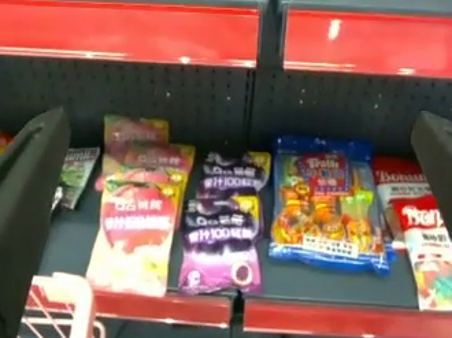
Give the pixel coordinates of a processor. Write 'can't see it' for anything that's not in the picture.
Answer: can't see it
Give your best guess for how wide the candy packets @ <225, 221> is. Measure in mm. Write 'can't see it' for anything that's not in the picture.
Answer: 113
